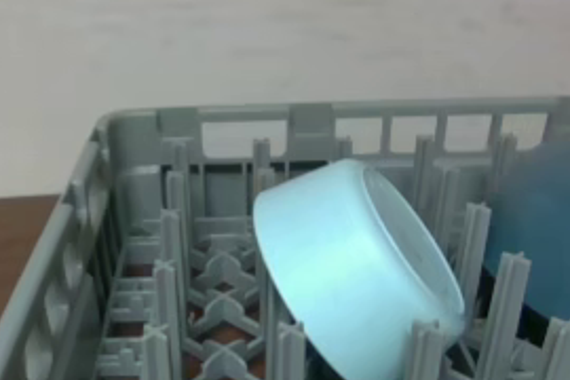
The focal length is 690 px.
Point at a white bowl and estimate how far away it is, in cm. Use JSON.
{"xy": [359, 271], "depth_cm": 28.1}
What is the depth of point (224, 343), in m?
0.40
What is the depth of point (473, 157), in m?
0.50
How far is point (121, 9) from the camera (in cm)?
53.2
